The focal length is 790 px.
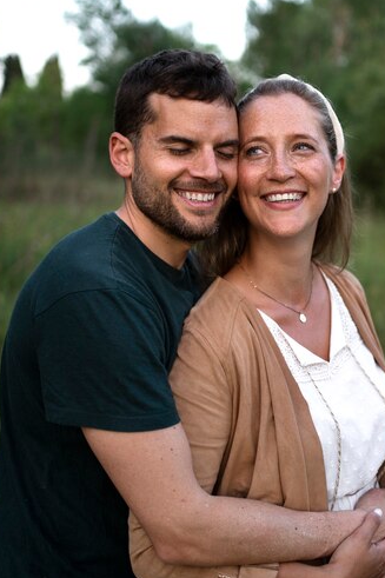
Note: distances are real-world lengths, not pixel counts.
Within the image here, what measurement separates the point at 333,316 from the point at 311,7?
129 ft

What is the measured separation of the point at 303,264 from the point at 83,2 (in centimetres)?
528

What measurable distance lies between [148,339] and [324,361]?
0.67m

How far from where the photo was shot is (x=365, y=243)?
10.7m

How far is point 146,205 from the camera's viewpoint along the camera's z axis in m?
2.33

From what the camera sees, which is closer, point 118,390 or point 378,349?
point 118,390

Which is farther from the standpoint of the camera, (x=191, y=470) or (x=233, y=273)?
(x=233, y=273)

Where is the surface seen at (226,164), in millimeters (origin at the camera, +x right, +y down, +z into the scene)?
(105, -382, 2419)

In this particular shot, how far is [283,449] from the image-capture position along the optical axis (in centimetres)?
212

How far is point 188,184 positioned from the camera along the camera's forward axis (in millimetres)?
2342

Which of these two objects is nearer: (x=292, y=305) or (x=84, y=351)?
(x=84, y=351)

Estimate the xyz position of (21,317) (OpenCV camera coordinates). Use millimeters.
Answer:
(-457, 76, 2131)

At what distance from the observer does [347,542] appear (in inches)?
82.9

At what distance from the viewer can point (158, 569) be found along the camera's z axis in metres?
2.03

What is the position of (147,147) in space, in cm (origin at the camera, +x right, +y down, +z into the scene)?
(-13, -42, 235)

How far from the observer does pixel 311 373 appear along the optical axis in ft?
7.67

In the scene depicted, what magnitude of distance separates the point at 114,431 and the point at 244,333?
1.70 feet

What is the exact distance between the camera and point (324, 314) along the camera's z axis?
263cm

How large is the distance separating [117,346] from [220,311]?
0.48 meters

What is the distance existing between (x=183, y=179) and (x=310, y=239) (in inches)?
20.9

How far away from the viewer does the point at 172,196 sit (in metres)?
2.33
